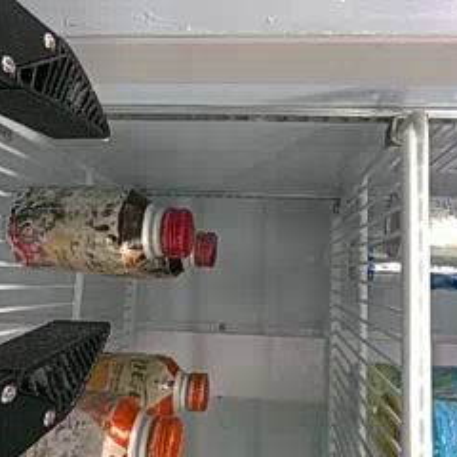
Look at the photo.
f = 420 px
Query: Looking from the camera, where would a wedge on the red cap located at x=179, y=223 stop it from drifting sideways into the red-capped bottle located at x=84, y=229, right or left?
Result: left
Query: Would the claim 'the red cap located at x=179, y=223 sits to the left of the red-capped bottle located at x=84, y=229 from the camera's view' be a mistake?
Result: yes
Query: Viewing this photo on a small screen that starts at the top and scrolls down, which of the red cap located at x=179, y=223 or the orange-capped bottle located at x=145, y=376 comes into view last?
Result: the orange-capped bottle
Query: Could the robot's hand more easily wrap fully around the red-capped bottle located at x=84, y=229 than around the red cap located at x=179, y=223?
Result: no
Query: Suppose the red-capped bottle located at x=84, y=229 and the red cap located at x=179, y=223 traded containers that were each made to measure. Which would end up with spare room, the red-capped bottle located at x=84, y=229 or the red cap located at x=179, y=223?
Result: the red cap
